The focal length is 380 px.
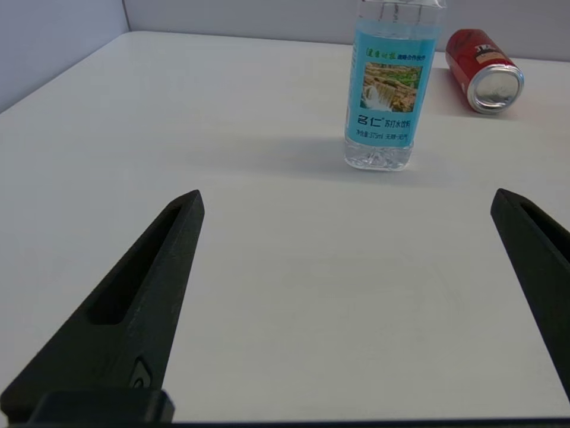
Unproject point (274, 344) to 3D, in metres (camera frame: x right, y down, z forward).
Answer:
(-0.005, 0.067, 0.196)

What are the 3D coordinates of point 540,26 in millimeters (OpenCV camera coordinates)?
(381, -281, 534)

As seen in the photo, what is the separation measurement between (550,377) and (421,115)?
29.2 centimetres

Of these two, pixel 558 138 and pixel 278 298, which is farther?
pixel 558 138

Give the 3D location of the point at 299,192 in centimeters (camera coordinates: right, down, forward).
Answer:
(1.2, -1.6, 29.6)

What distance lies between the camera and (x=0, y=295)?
8.80 inches

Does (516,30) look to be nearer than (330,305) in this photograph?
No

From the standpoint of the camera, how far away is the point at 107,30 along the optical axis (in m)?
0.556

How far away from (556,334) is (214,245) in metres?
0.200

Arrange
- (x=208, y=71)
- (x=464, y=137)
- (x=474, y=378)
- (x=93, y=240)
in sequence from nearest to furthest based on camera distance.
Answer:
1. (x=474, y=378)
2. (x=93, y=240)
3. (x=464, y=137)
4. (x=208, y=71)

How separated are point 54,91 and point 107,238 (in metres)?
0.258

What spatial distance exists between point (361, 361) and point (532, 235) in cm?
11.9

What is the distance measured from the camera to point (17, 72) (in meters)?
0.411

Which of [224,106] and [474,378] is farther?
[224,106]

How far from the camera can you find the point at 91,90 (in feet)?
1.423

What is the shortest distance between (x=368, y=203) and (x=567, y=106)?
33.4 centimetres

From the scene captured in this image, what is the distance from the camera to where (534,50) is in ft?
1.825

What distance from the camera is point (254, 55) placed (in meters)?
0.533

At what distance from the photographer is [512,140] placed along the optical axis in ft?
1.191

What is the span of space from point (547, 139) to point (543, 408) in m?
0.300

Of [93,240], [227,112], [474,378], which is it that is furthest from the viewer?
[227,112]

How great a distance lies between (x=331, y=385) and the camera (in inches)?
7.03

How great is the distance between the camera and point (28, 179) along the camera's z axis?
30.7 centimetres
